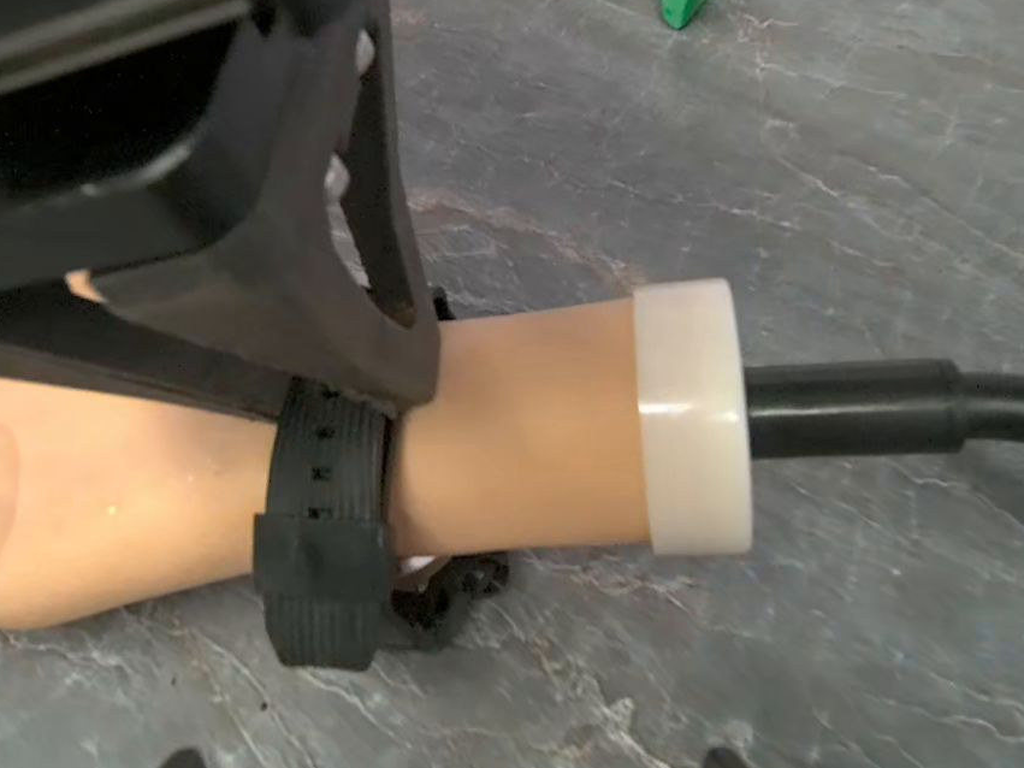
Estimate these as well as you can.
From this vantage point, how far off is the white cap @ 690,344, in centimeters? Approximately 13.9cm.
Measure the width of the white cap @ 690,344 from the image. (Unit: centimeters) Approximately 1.7cm.
